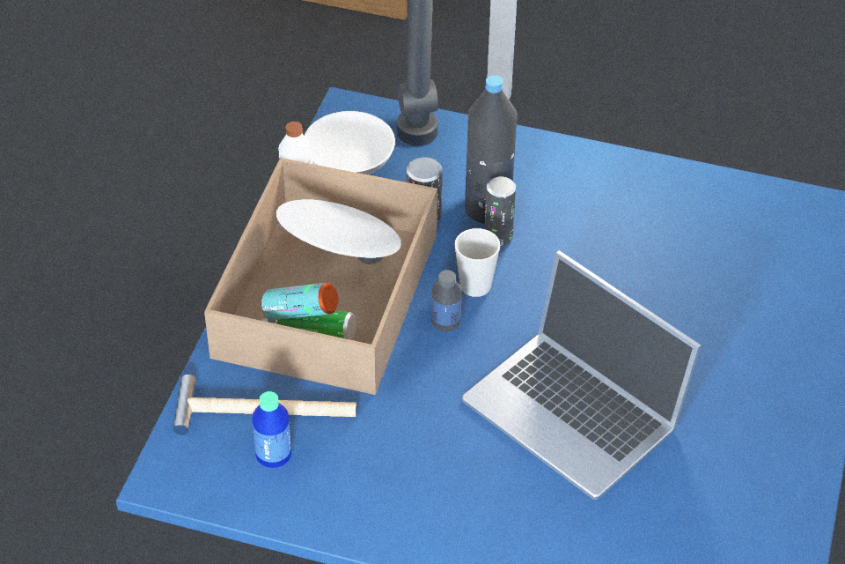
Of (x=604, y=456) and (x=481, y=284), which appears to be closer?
(x=604, y=456)

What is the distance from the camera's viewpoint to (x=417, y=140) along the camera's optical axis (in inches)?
133.82

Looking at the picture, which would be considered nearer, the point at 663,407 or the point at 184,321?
the point at 663,407

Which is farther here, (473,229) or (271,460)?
(473,229)

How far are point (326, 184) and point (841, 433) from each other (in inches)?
40.29

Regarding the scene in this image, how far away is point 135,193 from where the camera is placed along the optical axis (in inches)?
166.88

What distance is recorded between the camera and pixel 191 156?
14.211 feet

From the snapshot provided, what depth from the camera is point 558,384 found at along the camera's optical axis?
2.981 metres

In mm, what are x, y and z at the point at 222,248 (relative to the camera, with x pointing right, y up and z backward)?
(-473, 78, -4111)

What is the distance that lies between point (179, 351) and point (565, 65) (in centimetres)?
136.1

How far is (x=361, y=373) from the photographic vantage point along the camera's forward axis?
2947mm

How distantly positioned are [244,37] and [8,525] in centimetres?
162.9

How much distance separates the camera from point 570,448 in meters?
2.887

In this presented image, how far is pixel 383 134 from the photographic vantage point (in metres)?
3.380

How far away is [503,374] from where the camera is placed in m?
2.995

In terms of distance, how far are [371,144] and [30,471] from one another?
3.338 ft

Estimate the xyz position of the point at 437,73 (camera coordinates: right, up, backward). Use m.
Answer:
(0.038, 0.545, -4.559)
